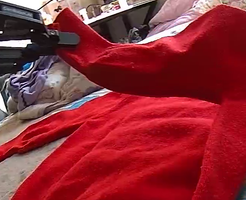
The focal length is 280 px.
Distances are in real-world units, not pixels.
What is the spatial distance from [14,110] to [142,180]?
782 millimetres

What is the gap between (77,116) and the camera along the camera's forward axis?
480 mm

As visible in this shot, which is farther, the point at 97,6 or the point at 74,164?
the point at 97,6

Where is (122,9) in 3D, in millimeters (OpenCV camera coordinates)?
(-23, -641, 1946)

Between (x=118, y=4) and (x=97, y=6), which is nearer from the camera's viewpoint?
(x=118, y=4)

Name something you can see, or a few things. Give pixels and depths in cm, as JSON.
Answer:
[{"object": "red sweater", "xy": [125, 147], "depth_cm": 30.3}]

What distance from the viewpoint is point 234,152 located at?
0.647 ft

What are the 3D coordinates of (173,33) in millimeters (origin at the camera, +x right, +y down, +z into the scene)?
(204, -291, 1188)

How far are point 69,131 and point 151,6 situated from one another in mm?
1931

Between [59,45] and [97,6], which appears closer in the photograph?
[59,45]

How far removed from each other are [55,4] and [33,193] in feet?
6.781

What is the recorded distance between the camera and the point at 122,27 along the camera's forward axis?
244.9 cm

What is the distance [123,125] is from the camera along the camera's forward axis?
0.358m

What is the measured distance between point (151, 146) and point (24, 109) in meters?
0.495

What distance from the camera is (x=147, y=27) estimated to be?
209.3 cm

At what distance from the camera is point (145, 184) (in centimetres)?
20.8

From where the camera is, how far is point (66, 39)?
1.066 feet

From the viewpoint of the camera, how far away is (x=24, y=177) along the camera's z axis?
0.365 metres
